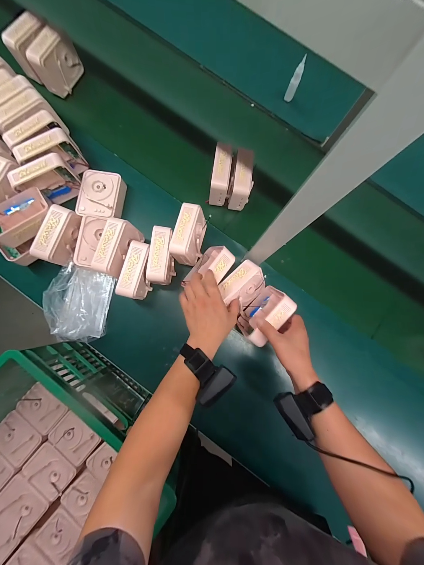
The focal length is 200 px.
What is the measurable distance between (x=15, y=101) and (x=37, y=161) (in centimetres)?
16.3

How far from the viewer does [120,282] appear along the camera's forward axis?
0.418 m

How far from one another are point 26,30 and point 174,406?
0.941 metres

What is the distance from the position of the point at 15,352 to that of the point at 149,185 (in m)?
0.508

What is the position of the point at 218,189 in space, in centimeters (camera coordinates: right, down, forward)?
(1.6, -23.0, 49.0)

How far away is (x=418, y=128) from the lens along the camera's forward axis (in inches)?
4.94

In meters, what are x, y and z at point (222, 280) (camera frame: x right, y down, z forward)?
(0.024, -0.005, 0.447)

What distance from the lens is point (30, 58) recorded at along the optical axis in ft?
1.614

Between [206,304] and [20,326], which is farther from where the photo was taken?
[20,326]

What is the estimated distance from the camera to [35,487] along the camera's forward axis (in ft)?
1.711

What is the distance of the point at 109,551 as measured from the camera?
7.59 inches

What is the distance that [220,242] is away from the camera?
532 mm

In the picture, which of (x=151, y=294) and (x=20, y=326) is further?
(x=20, y=326)

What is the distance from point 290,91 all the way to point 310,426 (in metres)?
0.857

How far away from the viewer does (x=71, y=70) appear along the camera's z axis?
0.556m

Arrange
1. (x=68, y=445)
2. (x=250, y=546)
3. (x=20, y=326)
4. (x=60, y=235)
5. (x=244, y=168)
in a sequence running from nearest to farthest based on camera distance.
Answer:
(x=250, y=546) < (x=60, y=235) < (x=244, y=168) < (x=68, y=445) < (x=20, y=326)

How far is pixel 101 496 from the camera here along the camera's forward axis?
0.805ft

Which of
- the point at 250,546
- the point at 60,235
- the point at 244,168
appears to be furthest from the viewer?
the point at 244,168

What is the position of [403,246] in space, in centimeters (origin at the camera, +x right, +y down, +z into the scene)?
(53.7, -10.0, 55.3)

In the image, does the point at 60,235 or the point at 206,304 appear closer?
the point at 206,304

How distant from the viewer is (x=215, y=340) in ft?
1.190

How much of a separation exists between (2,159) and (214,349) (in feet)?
2.040

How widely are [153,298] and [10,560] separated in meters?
0.748
